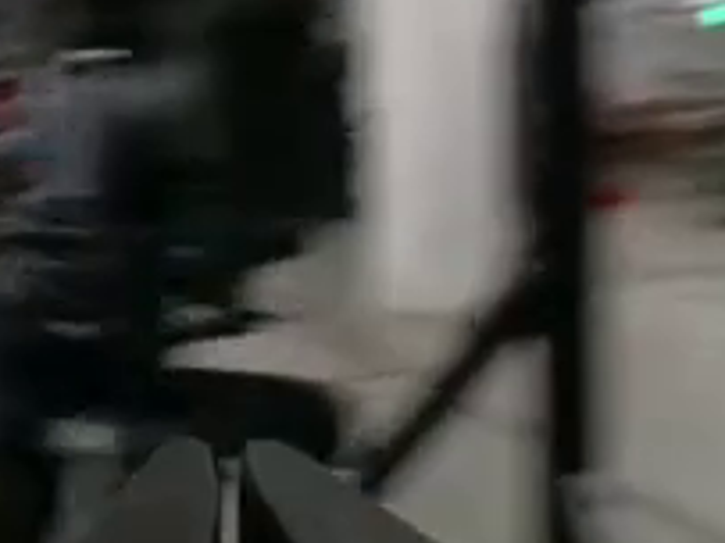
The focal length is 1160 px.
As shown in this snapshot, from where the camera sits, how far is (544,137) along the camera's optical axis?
700 millimetres

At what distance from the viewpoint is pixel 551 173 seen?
0.700 m

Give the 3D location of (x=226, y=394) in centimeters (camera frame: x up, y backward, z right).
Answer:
(-4.8, -45.2, -5.4)

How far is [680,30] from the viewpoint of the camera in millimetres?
4990

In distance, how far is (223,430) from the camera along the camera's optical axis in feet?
1.474

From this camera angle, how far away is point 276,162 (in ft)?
1.411

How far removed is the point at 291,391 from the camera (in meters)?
0.443

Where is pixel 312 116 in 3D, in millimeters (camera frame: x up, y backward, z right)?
(57, -431, -20)

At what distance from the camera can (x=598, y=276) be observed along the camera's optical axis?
0.719 m

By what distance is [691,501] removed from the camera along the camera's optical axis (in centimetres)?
329.0

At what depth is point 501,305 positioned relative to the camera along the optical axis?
27.96 inches
